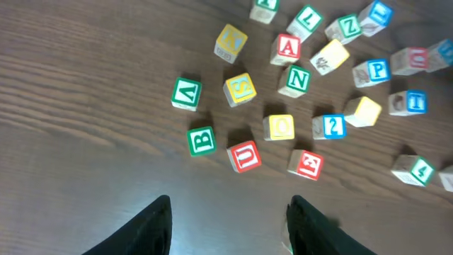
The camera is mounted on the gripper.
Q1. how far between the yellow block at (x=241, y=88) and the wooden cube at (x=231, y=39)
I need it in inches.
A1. 2.4 in

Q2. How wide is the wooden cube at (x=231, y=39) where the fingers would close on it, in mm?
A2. 30 mm

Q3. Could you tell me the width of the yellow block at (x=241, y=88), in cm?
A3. 2.8 cm

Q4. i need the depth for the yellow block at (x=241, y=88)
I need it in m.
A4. 0.275 m

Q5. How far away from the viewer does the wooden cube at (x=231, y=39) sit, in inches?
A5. 11.0 in

